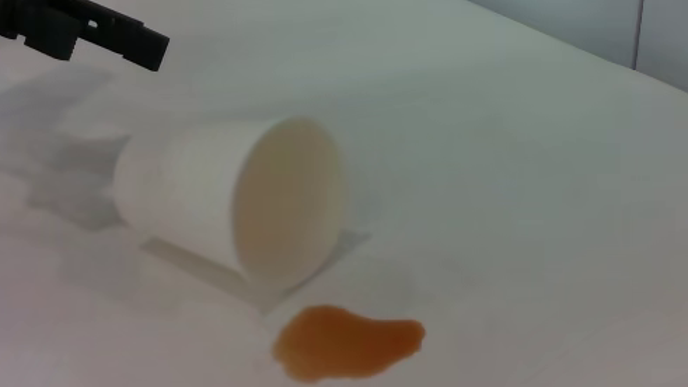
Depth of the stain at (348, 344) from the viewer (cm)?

That's 33.7 centimeters.

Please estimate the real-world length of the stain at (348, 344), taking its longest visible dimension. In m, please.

Approximately 0.061 meters.

